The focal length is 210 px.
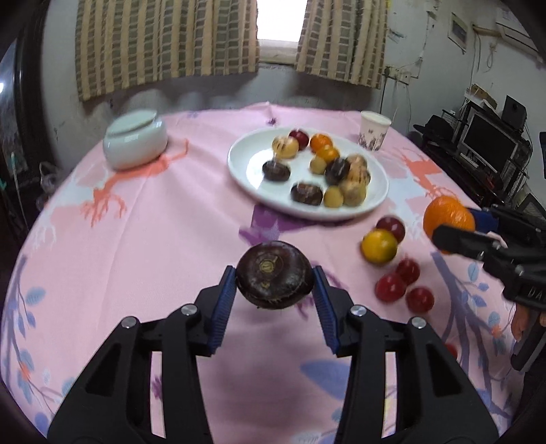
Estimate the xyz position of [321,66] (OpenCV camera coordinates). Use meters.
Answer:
(0.223, -0.682, 0.753)

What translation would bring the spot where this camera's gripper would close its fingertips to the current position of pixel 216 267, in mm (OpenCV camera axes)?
(-57, 17, 71)

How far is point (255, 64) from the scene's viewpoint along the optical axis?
76.7cm

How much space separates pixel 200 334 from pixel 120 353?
0.032m

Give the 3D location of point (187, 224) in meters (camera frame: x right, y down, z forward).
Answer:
(-0.102, 0.010, 0.236)

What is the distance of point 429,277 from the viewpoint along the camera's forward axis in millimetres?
205

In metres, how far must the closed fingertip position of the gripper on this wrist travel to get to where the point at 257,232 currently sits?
0.110

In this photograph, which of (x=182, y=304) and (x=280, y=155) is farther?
(x=280, y=155)

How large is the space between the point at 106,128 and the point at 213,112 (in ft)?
2.604

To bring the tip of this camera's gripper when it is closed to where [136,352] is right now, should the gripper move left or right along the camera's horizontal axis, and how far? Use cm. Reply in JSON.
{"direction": "left", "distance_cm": 4.7}

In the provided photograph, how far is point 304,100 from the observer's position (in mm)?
958

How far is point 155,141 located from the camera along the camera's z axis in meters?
0.324

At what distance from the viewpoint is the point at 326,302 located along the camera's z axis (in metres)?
0.087

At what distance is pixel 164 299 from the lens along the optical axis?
0.553ft

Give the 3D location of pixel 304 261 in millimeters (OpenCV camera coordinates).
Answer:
(18, 25, 113)

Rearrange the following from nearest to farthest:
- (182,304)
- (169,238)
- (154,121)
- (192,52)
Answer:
(182,304) < (169,238) < (154,121) < (192,52)

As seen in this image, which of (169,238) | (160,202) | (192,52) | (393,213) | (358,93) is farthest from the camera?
(358,93)

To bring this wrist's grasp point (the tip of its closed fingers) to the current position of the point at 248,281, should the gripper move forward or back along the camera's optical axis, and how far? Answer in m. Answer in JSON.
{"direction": "back", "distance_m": 0.025}

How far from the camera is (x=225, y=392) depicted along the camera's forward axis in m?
0.118

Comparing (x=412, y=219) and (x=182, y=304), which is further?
(x=412, y=219)

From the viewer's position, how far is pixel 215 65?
689 mm

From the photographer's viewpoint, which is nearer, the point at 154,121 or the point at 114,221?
the point at 114,221

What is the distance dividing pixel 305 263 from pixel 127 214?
0.821ft

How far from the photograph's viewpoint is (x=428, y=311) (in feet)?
0.526

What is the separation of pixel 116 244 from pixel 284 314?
208 millimetres

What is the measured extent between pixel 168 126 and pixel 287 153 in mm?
318

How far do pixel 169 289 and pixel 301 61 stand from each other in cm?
93.8
